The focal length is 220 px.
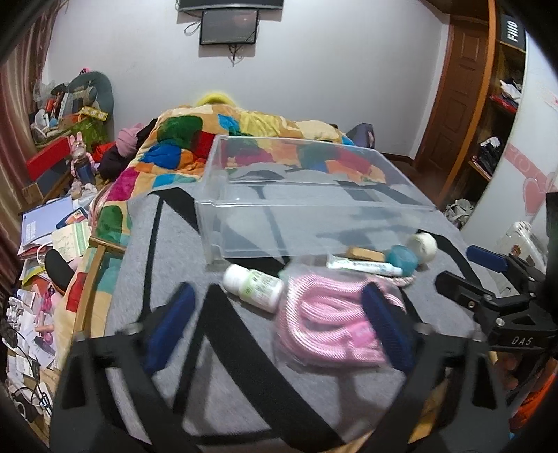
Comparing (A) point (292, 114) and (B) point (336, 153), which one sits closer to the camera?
(B) point (336, 153)

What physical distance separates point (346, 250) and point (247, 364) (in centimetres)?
15.8

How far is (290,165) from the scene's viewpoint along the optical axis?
1.028 feet

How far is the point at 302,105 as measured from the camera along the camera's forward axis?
157.7 centimetres

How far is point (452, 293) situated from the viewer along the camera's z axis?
10.8 centimetres

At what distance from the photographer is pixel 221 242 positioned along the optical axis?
0.625ft

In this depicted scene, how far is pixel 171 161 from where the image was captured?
0.566 metres

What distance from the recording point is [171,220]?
23.8 centimetres

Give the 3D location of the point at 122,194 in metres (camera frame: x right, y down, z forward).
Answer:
(-0.403, -0.079, 0.439)

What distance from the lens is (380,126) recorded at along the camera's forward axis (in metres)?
1.826

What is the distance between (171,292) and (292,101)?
5.734 ft

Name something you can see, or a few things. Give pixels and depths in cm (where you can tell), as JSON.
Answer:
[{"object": "teal tape roll", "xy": [403, 258], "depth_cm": 20.8}, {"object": "white tape roll", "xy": [424, 246], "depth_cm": 21.0}, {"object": "colourful quilt", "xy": [203, 144], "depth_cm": 64.4}, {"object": "bagged pink rope", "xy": [328, 324]}, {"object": "clear plastic bin", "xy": [314, 227]}, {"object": "white tube", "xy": [363, 267], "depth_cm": 20.5}]

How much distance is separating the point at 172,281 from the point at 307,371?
0.143m

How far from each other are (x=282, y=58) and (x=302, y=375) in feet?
5.828

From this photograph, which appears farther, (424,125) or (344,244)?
(424,125)

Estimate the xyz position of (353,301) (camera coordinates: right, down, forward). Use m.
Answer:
(0.061, 0.062, 0.159)

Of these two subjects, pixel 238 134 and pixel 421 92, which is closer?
pixel 238 134

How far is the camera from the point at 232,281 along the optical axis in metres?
0.170
